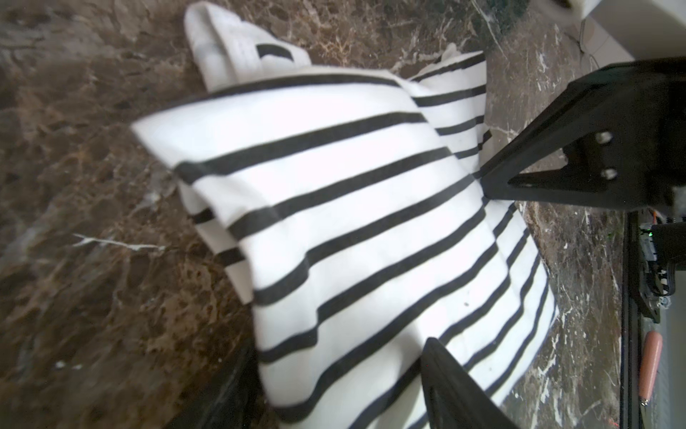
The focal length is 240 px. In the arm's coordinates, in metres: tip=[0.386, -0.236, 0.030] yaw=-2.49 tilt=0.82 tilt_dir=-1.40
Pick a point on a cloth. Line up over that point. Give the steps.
Cloth: pixel (325, 163)
Spot straight below the gripper: (317, 341)
Gap right in the picture ≈ -0.014 m (as if seen from straight overhead; perspective puts the point's pixel right of the landing spot)
Gap up in the picture ≈ 0.064 m
Picture right, in the arm's axes = (cos(yaw), sin(yaw)) = (cos(-2.49), sin(-2.49)) = (-0.795, -0.606)
Picture up, in the arm's axes = (-sin(yaw), cos(yaw)) = (0.606, -0.795)
Move = gap right × picture right + gap up × picture up = -0.014 × (-0.795, -0.606) + 0.064 × (0.606, -0.795) = (0.050, -0.042) m
Goal = tip + move = (0.386, -0.236) + (0.050, -0.042) = (0.436, -0.278) m
Length of the move = √(0.050² + (-0.042)²) = 0.065 m
Already lined up (within 0.02 m)? 0.065 ≥ 0.02, so no
